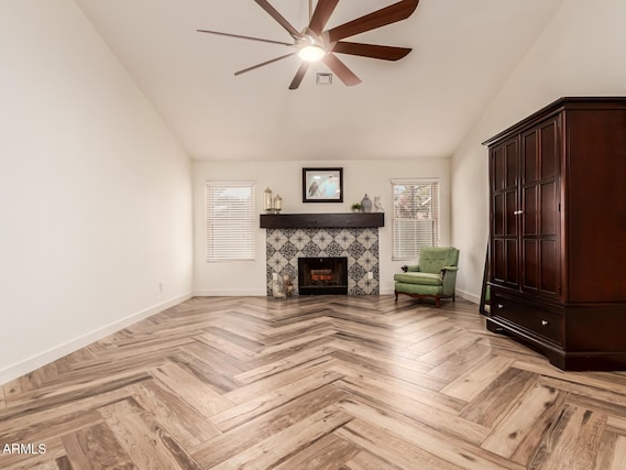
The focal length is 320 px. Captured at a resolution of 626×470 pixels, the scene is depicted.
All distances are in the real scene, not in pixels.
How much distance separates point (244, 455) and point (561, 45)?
448cm

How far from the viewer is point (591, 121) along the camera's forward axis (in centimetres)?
250

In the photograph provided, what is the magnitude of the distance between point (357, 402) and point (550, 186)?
7.82ft

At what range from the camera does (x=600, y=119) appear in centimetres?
250

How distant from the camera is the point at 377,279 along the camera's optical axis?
5.92 metres

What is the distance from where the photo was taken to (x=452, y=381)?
2.29 meters

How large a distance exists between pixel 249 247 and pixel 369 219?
7.39 feet

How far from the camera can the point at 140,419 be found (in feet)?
6.17

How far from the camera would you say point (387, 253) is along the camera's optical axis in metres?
5.92

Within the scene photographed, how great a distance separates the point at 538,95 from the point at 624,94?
1.12m

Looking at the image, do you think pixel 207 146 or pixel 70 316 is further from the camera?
pixel 207 146

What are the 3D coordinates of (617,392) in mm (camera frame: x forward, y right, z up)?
(2097, 2021, -1042)

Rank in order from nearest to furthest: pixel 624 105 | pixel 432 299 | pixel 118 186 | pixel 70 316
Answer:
pixel 624 105 → pixel 70 316 → pixel 118 186 → pixel 432 299

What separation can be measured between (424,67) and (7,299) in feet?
15.7

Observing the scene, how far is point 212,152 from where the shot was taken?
576 centimetres

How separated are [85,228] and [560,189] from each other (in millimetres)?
4394

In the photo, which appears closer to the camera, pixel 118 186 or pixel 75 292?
pixel 75 292

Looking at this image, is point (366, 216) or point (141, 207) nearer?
point (141, 207)

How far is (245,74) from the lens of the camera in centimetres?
416

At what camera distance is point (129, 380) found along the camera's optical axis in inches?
96.2

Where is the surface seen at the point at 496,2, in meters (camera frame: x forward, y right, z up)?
(3.27, 1.88, 2.38)

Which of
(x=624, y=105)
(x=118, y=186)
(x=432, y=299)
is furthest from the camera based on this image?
(x=432, y=299)

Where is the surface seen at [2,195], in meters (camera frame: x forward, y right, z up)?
(2.52, -2.36, 0.30)
